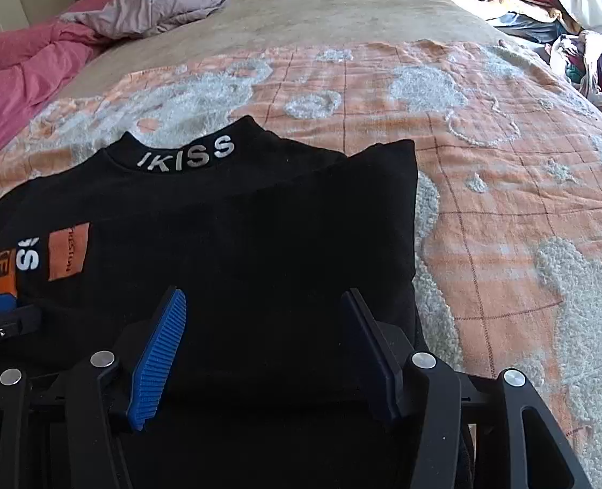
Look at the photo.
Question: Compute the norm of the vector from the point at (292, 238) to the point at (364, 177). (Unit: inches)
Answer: roughly 2 inches

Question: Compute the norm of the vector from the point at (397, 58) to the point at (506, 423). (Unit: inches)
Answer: roughly 18 inches

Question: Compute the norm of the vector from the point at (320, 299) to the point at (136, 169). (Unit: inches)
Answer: roughly 8 inches

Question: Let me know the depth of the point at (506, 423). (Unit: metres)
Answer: roughly 0.06 metres

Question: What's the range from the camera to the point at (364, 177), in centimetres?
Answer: roughly 20 centimetres

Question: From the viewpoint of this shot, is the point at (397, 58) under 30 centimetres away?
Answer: no

